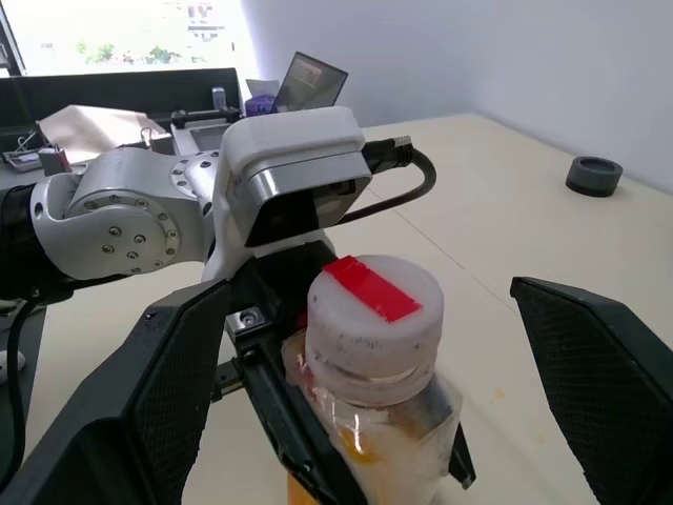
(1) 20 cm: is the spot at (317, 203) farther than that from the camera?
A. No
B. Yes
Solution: A. No
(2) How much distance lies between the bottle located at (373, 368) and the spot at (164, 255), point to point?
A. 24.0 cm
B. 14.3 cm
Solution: B. 14.3 cm
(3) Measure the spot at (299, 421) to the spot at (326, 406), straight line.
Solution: 1.4 cm.
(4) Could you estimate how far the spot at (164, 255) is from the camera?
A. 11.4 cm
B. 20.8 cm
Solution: B. 20.8 cm
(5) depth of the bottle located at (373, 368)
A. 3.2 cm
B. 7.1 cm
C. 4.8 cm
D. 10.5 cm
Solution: D. 10.5 cm
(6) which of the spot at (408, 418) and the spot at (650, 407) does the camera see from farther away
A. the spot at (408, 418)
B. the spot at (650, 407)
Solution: A. the spot at (408, 418)
